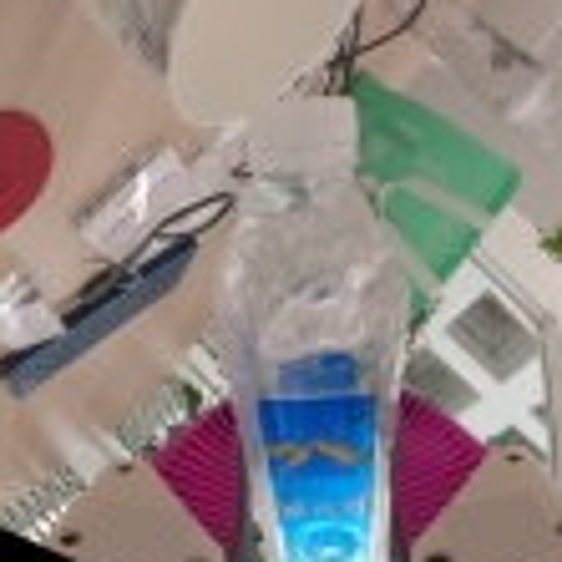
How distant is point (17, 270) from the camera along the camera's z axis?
27.5cm

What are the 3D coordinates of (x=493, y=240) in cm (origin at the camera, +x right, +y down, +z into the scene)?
(281.1, -48.2, 538.7)

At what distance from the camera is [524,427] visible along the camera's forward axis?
199.22 inches

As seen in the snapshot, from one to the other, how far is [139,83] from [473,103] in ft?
8.927

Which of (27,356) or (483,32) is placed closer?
(27,356)

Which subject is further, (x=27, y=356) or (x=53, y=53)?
(x=27, y=356)

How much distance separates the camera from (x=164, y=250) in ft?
1.583

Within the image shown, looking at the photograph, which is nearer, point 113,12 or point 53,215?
point 113,12

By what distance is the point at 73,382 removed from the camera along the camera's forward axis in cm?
55.3

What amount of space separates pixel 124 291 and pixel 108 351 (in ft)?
0.593

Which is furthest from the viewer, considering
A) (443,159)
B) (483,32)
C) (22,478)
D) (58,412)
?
(22,478)

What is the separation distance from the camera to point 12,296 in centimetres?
26.6

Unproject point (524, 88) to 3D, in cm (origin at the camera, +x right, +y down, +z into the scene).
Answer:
(26.5, -20.5, 39.8)

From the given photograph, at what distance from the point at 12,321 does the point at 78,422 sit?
541 mm

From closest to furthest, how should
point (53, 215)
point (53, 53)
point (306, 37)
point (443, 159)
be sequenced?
point (306, 37)
point (53, 53)
point (53, 215)
point (443, 159)

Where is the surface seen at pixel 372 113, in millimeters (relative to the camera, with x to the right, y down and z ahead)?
(110, -203, 505)

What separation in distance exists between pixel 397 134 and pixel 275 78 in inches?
15.74

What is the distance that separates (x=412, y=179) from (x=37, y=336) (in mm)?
437

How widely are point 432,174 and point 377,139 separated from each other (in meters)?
0.081

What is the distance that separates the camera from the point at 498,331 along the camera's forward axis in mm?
5240

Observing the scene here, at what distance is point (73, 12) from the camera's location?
0.155 meters

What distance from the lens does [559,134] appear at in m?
2.258

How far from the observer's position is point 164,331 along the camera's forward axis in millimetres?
755
